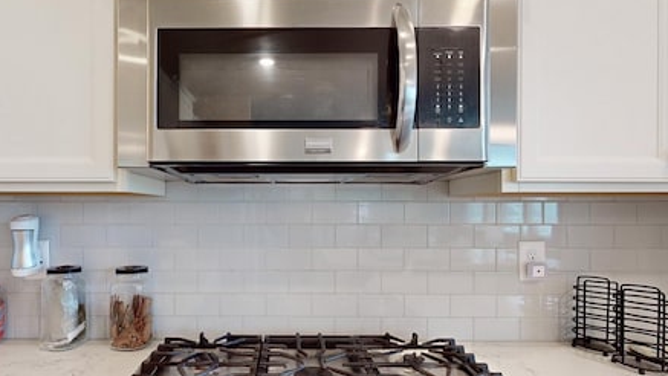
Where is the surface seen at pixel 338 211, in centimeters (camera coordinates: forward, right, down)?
(139, 1, 8)

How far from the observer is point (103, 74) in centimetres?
101

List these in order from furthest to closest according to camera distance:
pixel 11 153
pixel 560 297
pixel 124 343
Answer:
pixel 560 297, pixel 124 343, pixel 11 153

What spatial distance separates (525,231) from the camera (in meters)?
1.46

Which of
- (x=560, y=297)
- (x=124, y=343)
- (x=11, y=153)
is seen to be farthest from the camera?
(x=560, y=297)

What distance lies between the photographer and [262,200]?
1.37m

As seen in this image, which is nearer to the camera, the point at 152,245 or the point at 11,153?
the point at 11,153

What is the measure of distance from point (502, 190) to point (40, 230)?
1.34m

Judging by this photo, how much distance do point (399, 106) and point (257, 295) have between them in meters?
0.73

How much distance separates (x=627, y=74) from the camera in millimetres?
1161

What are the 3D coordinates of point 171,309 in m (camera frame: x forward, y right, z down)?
(1.32, -0.51, 0.38)

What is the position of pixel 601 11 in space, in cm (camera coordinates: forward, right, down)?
(116, 62, -41)

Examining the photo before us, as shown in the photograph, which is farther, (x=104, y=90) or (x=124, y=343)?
(x=124, y=343)

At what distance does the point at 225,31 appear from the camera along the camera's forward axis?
1006 millimetres

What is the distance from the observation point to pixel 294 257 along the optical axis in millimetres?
1372

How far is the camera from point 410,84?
1.00 meters

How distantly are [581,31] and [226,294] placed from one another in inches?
46.1

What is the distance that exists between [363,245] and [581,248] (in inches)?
26.6

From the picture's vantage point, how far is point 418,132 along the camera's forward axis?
1.03m

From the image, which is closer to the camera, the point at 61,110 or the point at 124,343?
the point at 61,110

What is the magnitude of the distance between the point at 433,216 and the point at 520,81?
1.55 feet

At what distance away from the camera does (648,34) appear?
1.17 metres

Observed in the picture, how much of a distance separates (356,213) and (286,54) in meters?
0.57
